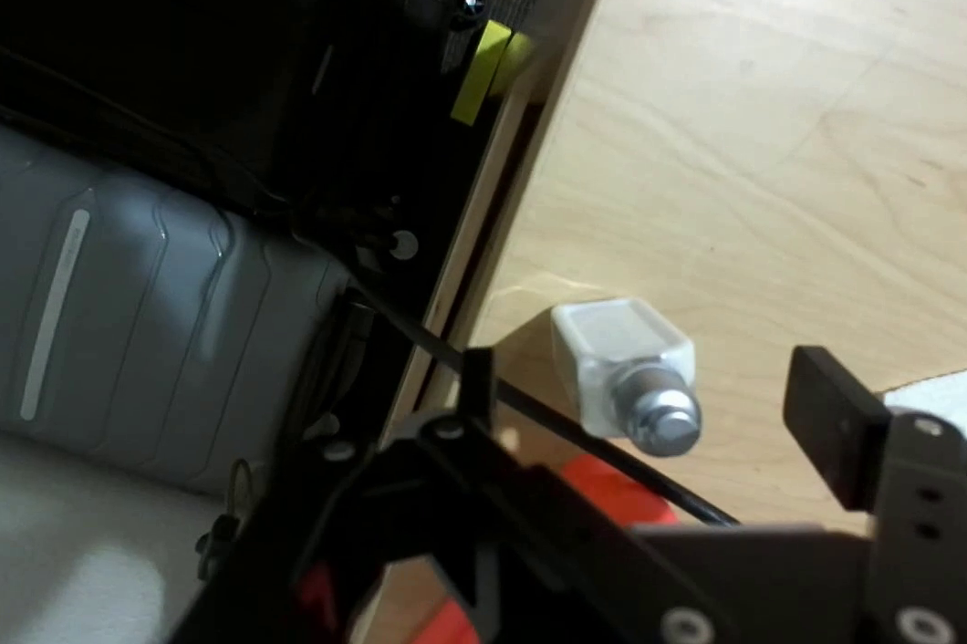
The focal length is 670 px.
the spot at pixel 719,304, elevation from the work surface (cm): 0.0
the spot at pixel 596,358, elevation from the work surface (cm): 4.9
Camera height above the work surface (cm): 21.1
